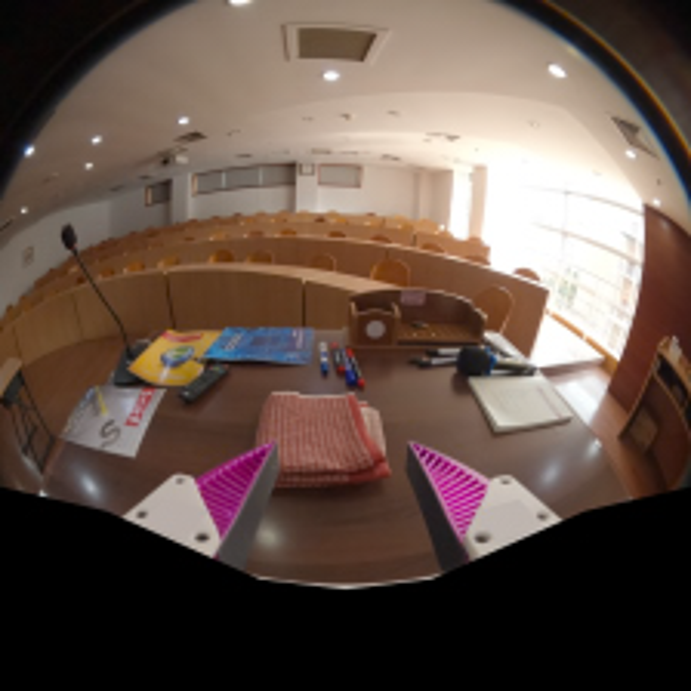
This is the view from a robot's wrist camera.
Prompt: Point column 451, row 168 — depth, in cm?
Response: 496.1 centimeters

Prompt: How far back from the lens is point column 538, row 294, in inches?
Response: 79.6 inches

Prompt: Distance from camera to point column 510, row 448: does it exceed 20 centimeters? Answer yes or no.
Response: yes

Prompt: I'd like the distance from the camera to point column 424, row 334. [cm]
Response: 75.2 centimeters

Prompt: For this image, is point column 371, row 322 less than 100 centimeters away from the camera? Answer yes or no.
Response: yes

